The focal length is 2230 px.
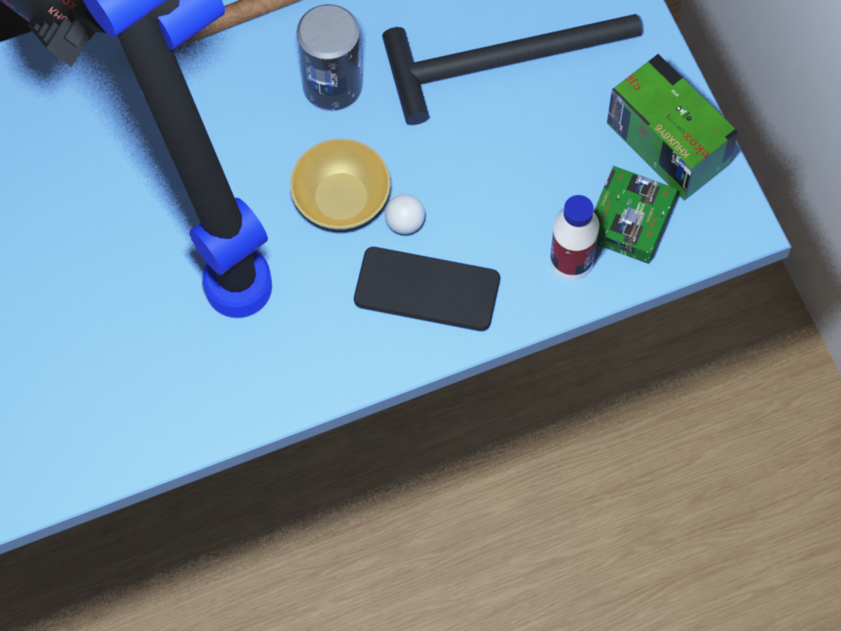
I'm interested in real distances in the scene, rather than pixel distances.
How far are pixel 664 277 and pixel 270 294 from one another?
417 mm

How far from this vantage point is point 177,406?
230.1cm

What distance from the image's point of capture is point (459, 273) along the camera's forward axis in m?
2.35

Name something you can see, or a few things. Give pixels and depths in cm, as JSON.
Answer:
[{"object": "box", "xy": [633, 213], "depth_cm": 235.5}, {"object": "bottle", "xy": [574, 239], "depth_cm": 226.7}]

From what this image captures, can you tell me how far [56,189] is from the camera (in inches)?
94.50

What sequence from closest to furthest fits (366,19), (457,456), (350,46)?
(350,46)
(366,19)
(457,456)

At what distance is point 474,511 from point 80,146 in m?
0.78

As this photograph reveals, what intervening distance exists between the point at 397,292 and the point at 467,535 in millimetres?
627

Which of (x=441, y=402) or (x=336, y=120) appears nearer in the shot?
(x=336, y=120)

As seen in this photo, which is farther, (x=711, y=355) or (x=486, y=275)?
(x=711, y=355)

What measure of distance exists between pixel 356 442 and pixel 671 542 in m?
0.43

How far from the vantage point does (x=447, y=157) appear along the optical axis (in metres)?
2.41

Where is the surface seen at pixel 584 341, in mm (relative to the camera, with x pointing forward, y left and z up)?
(2987, -220, -34)

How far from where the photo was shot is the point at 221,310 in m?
2.33

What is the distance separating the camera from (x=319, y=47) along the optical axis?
7.638 ft

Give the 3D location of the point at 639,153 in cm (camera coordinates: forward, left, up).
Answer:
(240.6, -23.7, 17.5)

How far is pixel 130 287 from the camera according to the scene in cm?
235.4

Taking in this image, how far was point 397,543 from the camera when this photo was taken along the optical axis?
113.26 inches
